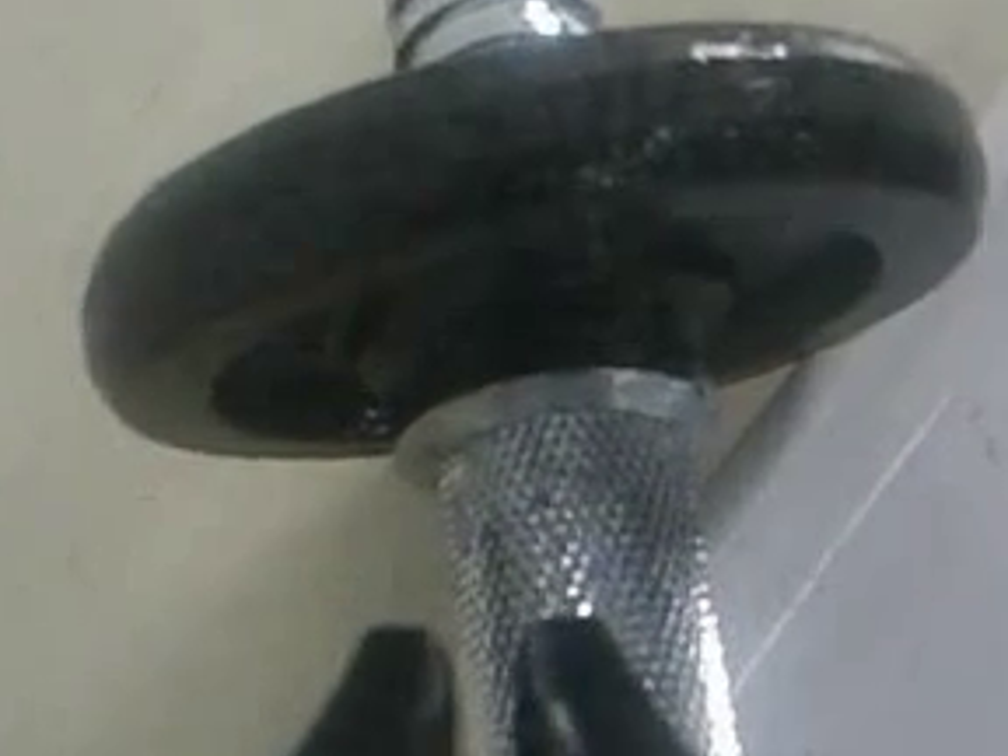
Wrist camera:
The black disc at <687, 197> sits 13.4 cm from the camera.
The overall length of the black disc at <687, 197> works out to 8.0 cm.
